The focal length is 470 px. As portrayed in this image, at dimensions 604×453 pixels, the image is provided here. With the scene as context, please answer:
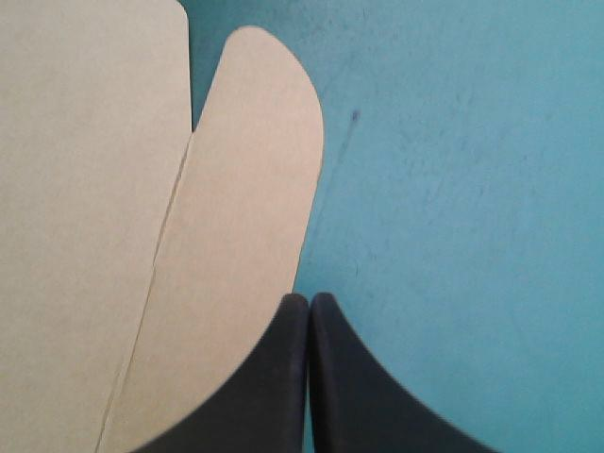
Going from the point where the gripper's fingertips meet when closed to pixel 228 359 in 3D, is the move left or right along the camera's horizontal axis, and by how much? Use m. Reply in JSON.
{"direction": "left", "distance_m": 0.051}

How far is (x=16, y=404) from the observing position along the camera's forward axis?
0.31 meters

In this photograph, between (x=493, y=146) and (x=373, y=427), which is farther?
(x=493, y=146)

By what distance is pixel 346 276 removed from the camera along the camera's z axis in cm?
33.9

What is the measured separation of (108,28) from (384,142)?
233 millimetres

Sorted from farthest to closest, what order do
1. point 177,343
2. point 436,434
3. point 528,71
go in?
point 528,71, point 177,343, point 436,434

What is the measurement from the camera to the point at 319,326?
99mm

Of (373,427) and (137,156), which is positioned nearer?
(373,427)

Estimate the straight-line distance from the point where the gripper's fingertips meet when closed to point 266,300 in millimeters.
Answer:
214

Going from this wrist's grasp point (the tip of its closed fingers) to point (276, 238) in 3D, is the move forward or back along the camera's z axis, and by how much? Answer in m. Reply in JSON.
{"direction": "forward", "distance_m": 0.219}

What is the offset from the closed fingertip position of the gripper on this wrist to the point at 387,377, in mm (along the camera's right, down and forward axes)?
(14, -2, -41)

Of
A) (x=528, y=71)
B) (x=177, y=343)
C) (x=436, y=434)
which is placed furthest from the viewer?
(x=528, y=71)

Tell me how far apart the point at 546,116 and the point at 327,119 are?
0.564ft

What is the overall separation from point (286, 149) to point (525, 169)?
0.18 meters

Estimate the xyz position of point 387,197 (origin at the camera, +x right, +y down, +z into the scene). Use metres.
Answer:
(0.065, -0.005, 0.351)

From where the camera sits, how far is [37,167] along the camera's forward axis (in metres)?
0.34

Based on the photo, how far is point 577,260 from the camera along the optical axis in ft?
1.14

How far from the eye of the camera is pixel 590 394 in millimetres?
329

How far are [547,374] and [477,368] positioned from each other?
0.05m

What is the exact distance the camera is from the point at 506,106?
1.208ft

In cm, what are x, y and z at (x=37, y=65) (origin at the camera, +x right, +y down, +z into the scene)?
(-20.1, -10.6, 36.0)

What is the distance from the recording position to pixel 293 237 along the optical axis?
342mm

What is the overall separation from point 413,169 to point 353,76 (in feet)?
0.29

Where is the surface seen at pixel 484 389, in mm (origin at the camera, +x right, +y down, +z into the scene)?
(128, 129, 327)

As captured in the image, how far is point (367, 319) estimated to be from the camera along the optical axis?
334mm

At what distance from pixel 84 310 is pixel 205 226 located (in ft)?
0.33
